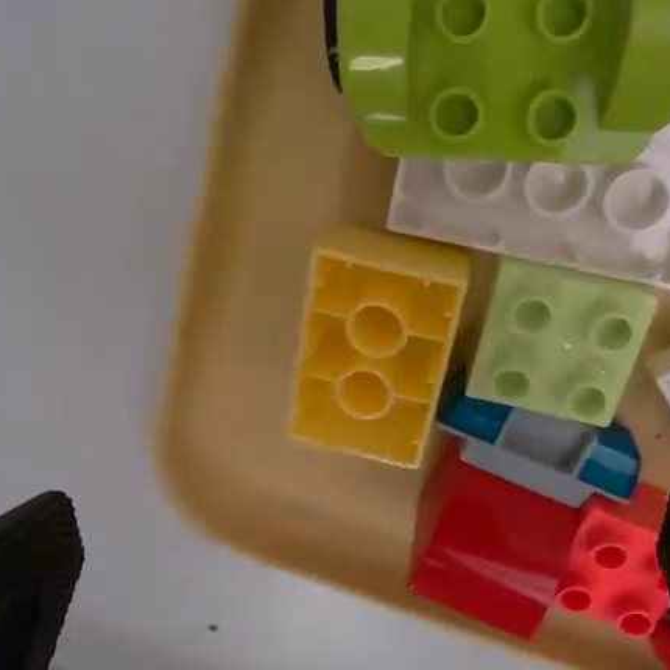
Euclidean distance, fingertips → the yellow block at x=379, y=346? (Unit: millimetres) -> 51 mm from the fingertips.
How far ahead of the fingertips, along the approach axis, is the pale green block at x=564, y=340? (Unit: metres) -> Approx. 0.049 m.
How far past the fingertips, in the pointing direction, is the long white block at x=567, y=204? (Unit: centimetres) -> Approximately 5.6 cm.
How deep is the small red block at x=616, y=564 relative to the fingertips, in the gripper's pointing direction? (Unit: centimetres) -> Approx. 3.9 cm.
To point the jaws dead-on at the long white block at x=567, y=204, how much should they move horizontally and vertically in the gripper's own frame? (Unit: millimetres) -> Move 42 mm right and 34 mm up.
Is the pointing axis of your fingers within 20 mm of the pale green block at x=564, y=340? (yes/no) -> No.
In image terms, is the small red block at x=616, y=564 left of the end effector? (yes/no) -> No.
